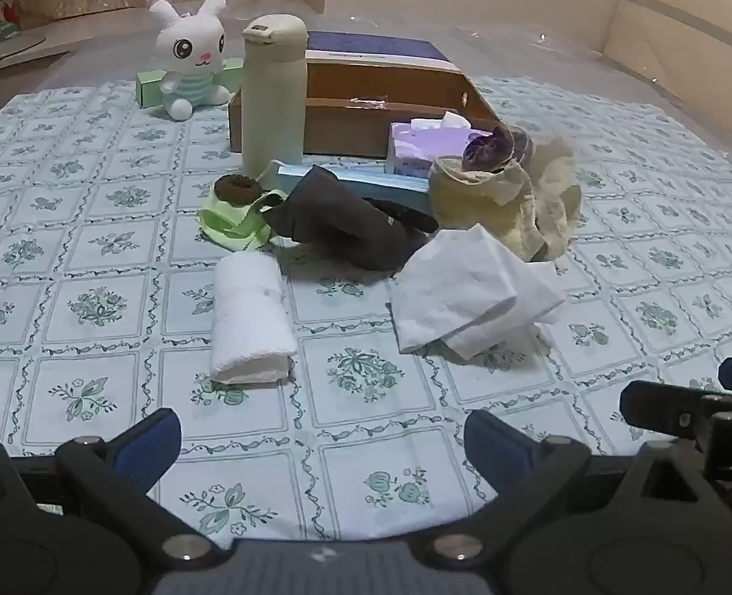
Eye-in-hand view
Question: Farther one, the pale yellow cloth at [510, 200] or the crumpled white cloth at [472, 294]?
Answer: the pale yellow cloth

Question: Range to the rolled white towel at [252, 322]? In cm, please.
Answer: 30.5 cm

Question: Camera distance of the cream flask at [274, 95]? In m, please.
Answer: 0.418 m

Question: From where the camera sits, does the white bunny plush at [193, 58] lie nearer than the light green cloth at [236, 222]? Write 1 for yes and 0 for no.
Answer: 0

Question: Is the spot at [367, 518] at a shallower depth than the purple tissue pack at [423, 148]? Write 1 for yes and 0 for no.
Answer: 1

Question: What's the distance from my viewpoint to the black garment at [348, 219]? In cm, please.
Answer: 35.3 cm

